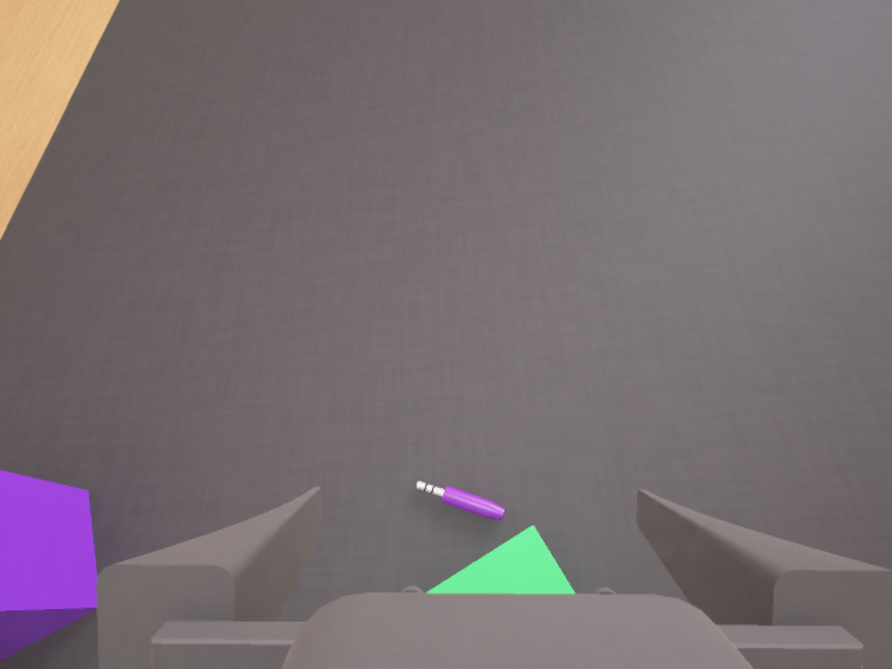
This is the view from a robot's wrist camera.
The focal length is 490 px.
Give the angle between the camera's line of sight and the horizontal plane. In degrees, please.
61°
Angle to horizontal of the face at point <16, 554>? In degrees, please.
90°
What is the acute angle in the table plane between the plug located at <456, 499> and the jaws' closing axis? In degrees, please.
19°
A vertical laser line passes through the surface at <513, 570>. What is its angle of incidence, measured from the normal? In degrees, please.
0°
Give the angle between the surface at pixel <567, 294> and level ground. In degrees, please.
0°
